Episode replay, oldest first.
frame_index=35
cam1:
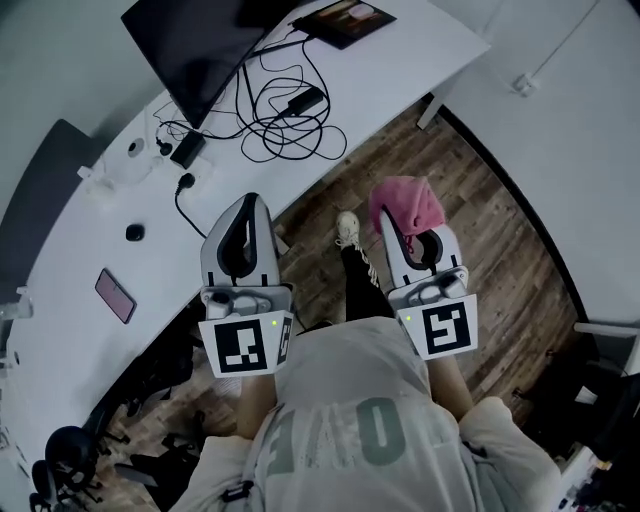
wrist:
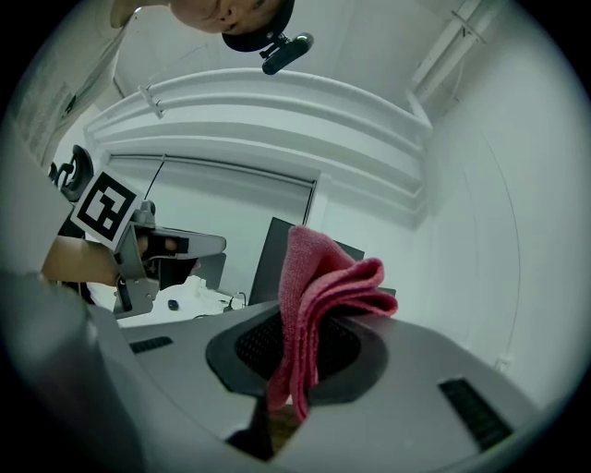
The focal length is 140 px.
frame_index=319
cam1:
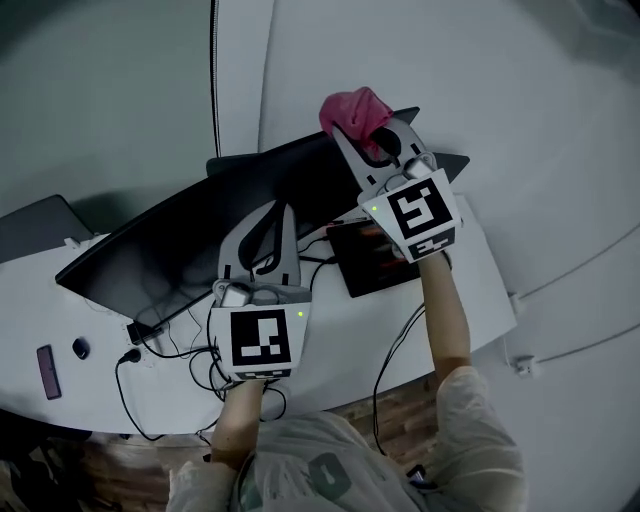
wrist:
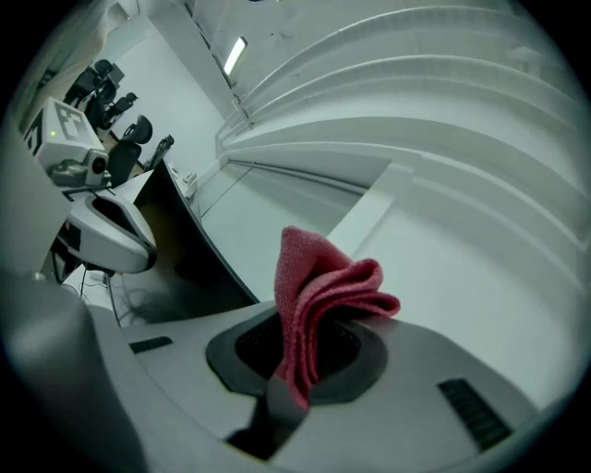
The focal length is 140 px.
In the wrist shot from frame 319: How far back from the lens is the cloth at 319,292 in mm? About 88 mm from the camera.
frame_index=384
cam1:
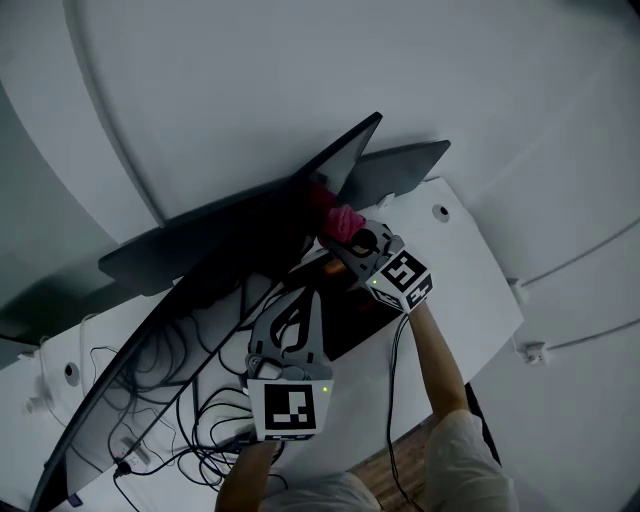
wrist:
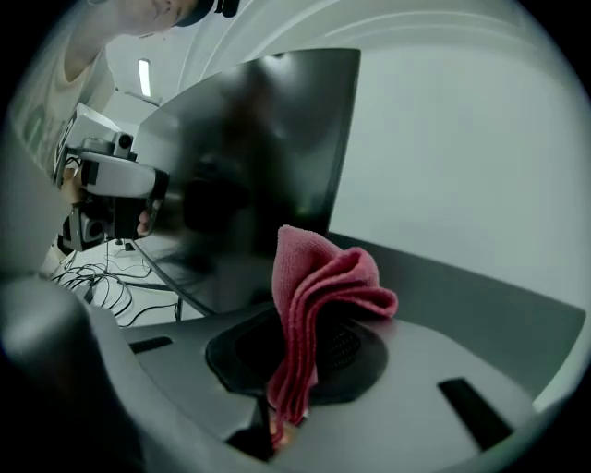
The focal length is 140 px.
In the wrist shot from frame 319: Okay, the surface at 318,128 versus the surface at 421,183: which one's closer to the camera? The surface at 421,183 is closer to the camera.
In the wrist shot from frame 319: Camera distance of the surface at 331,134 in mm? I'd say 759 mm.
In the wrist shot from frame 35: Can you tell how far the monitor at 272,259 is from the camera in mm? Estimated at 512 mm.
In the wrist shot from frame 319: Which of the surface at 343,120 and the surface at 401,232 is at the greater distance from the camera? The surface at 343,120, by depth.
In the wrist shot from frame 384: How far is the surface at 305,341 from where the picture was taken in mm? Close to 79 mm.
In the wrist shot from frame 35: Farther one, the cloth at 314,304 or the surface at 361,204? The surface at 361,204, I'd say.
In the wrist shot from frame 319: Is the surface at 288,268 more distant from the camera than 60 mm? Yes
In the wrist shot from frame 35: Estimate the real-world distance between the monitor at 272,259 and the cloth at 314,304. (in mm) My estimate is 443 mm.
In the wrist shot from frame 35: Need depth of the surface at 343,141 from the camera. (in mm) 941 mm or so.
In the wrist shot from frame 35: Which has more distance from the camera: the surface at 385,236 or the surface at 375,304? The surface at 385,236 is the more distant one.
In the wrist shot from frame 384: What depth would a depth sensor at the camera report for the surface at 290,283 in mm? That's 90 mm.
